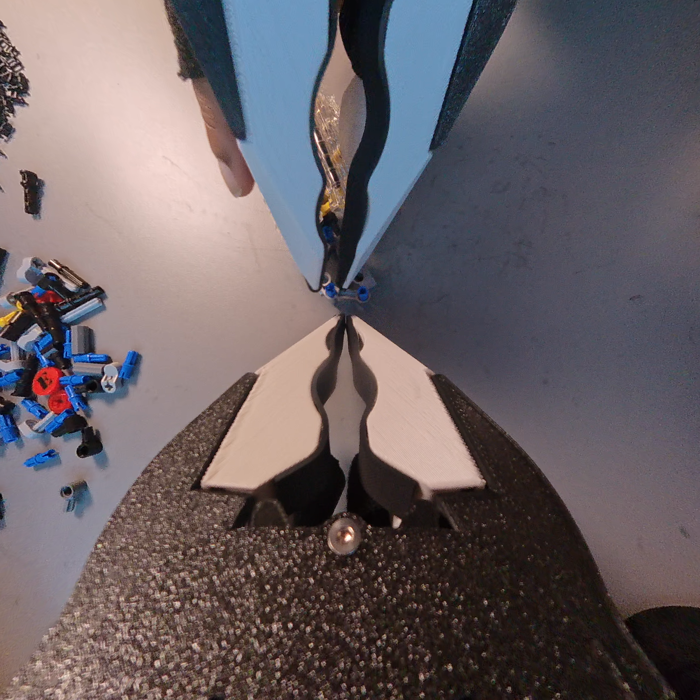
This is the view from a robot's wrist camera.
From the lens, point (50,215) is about 7 inches away.
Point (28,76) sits 7 inches from the camera.
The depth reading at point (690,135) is 7 inches.
